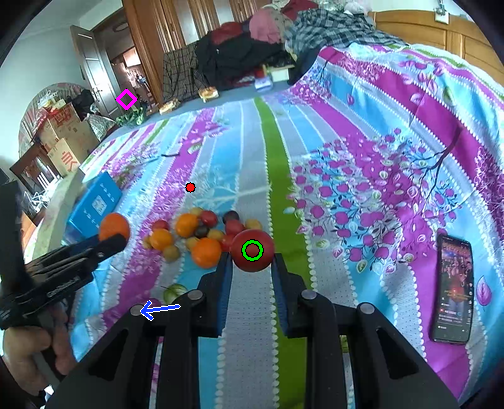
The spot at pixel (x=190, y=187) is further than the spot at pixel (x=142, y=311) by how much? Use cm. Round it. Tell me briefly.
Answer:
About 33 centimeters further away.
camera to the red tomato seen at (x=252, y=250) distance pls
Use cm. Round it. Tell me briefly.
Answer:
Approximately 11 centimeters.
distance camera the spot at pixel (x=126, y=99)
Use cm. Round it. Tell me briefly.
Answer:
Around 216 centimeters.
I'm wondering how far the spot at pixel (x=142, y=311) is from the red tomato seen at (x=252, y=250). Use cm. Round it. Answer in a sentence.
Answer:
It comes to 7 centimeters.
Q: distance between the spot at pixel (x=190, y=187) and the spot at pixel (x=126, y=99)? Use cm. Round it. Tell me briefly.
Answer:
302 centimeters
